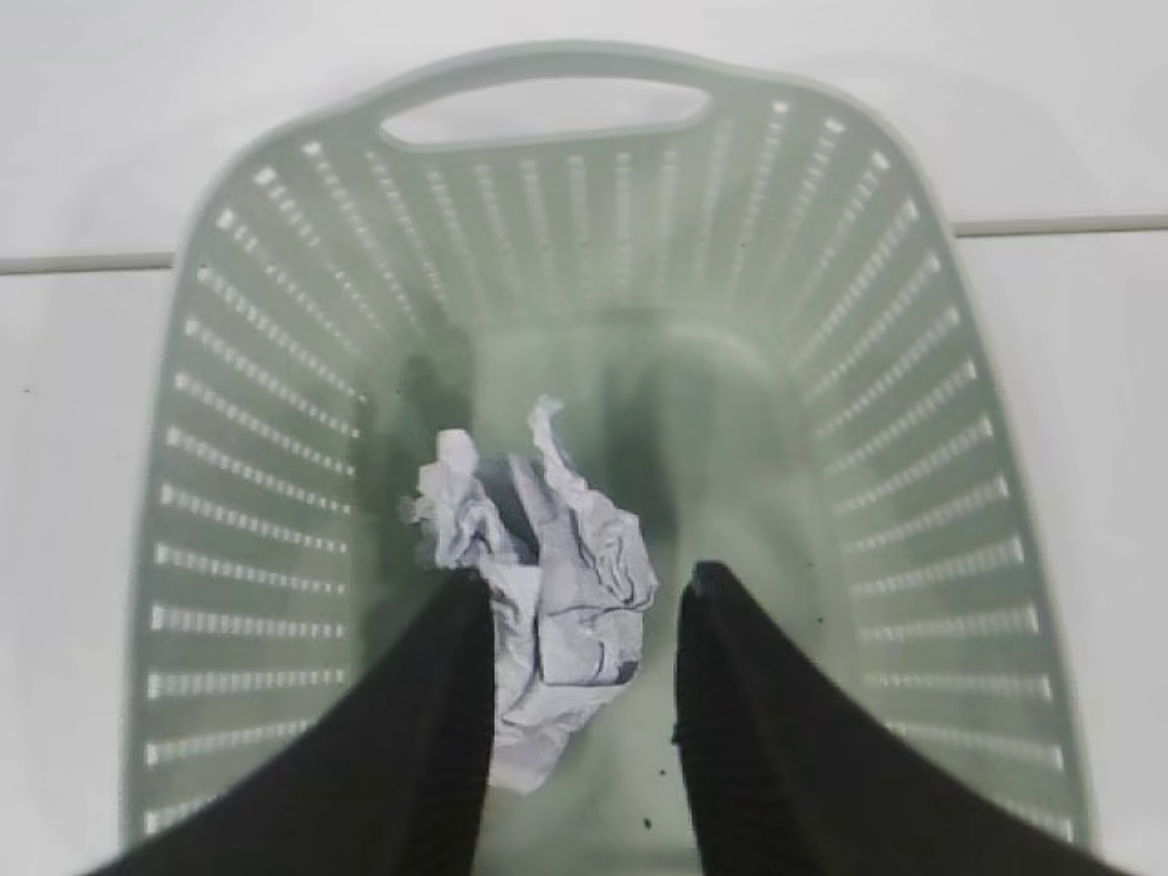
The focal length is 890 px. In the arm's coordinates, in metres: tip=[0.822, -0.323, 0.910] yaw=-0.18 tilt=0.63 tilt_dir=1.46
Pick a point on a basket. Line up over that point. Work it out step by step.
Basket: at (732, 281)
Where the gripper would land: (589, 591)
Error right in the picture: about 0.038 m
Error up in the picture: about 0.081 m
Picture right, in the arm's axes = (cos(yaw), sin(yaw)) = (cos(-0.18), sin(-0.18)) = (0.984, -0.179)
Picture up, in the arm's axes = (-sin(yaw), cos(yaw)) = (0.179, 0.984)
Move = error right * picture right + error up * picture up = 0.038 * (0.984, -0.179) + 0.081 * (0.179, 0.984) = (0.052, 0.073) m
New position = tip + move = (0.822, -0.323) + (0.052, 0.073) = (0.874, -0.250) m
Distance to move = sqrt(0.052^2 + 0.073^2) = 0.090 m
Lined up before the move (within 0.02 m)? 0.090 >= 0.02, so no
